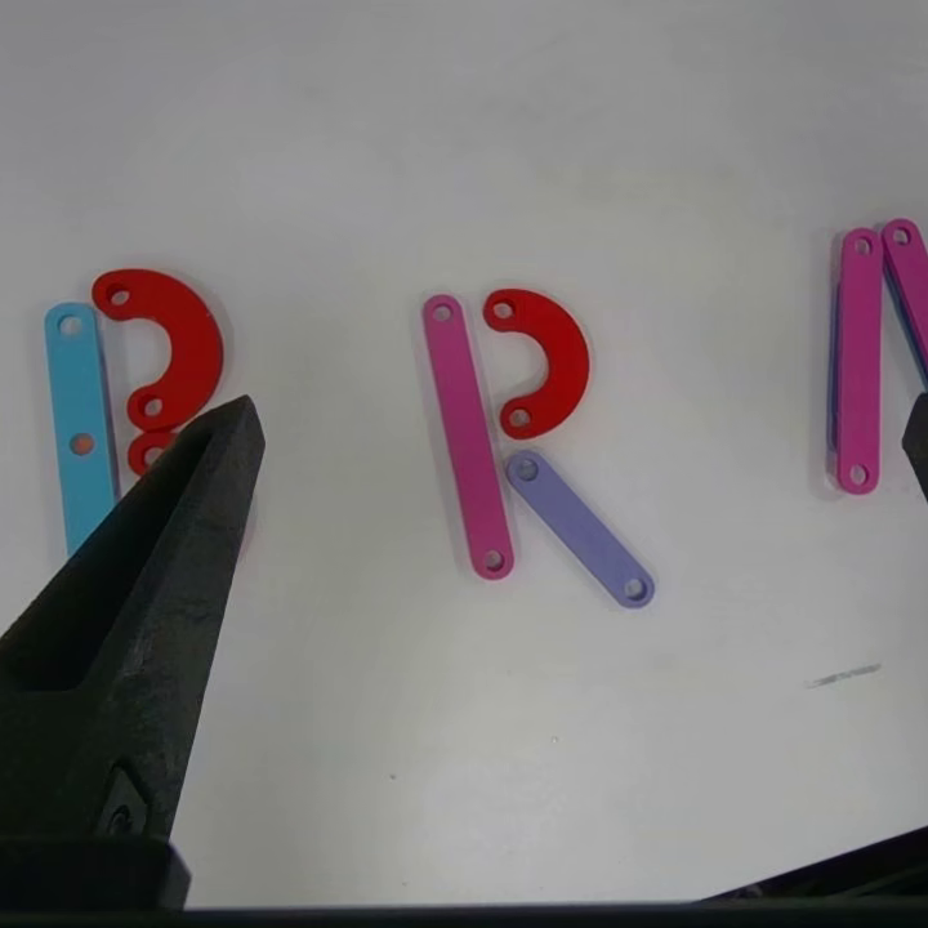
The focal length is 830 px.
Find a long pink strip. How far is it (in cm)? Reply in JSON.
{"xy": [860, 253], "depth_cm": 40.4}
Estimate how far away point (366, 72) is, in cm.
39.3
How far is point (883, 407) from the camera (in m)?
0.403
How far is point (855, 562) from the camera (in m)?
0.389
